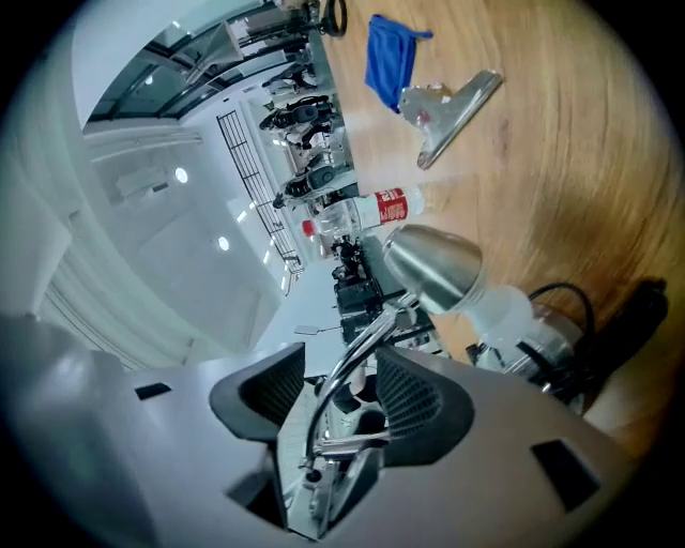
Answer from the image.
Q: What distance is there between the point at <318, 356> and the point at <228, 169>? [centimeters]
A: About 614.2 centimeters
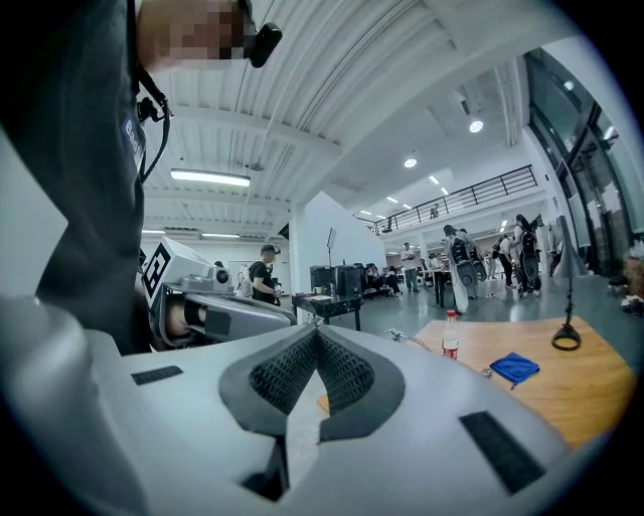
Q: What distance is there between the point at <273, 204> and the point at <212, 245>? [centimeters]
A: About 258.8 centimeters
